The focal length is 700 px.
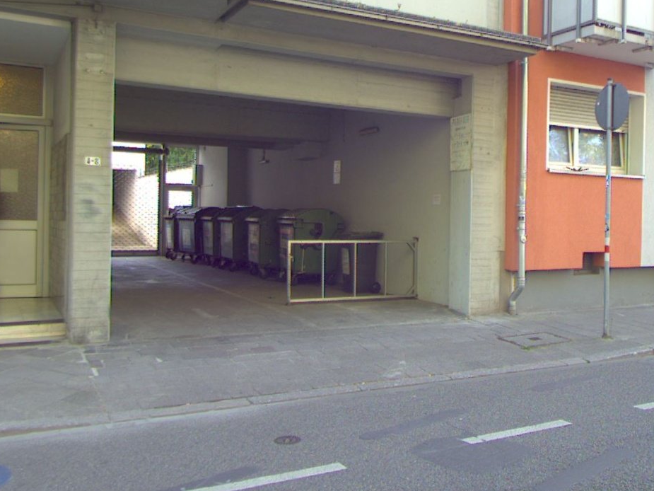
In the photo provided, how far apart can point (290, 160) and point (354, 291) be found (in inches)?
216

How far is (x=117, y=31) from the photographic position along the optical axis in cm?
829

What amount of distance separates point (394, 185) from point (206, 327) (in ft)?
15.8

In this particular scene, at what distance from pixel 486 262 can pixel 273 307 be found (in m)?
3.12

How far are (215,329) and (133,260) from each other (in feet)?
33.0

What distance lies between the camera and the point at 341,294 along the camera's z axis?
11.2m

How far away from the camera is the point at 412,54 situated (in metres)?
9.40

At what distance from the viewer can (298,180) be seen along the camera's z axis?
15.9 meters

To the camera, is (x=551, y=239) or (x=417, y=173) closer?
(x=551, y=239)

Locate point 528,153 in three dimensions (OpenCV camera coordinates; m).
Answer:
(3.01, -1.31, 10.11)

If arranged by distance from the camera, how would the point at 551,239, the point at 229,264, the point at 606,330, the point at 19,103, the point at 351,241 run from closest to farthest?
the point at 606,330
the point at 19,103
the point at 551,239
the point at 351,241
the point at 229,264

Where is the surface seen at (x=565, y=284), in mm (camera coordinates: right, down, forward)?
(3820, 590, 10823)

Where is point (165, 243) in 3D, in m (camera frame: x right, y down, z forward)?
(-4.92, -0.09, 21.97)

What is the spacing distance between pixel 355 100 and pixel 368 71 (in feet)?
1.50

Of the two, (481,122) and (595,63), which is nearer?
(481,122)

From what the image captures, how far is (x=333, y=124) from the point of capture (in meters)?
14.3

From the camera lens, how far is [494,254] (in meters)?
10.1

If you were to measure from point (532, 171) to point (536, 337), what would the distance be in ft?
9.04

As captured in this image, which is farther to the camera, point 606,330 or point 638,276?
point 638,276

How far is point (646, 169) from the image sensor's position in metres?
11.2

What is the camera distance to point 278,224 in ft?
46.3

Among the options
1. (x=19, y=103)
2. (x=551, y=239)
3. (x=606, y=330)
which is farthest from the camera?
(x=551, y=239)

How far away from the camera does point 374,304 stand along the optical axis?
10131mm
